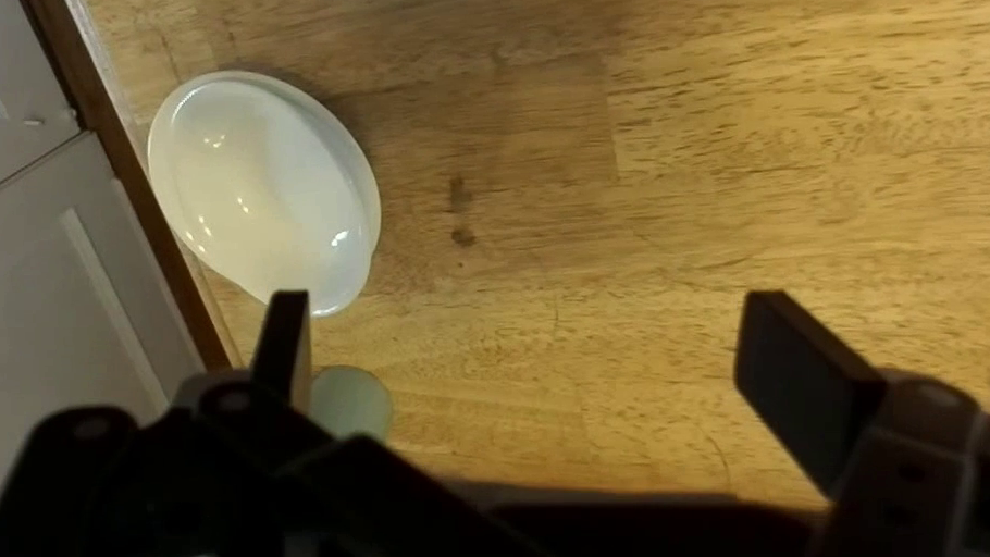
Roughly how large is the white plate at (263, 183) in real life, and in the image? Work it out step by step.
Physical size ≈ 13.4 cm
Edge pixels: (156, 113), (370, 254)
Apparent size = √((370 − 156)² + (254 − 113)²) = 256 px
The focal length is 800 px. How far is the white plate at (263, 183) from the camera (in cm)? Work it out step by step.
Depth = focal length × physical size / apparent size = 800 × 13.4 / 256 = 41.9 cm
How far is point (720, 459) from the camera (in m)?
0.456
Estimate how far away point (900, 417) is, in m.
0.109
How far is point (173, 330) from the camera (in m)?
1.944
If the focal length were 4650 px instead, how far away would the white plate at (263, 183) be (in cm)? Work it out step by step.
Depth = focal length × physical size / apparent size = 4650 × 13.4 / 256 = 243.4 cm
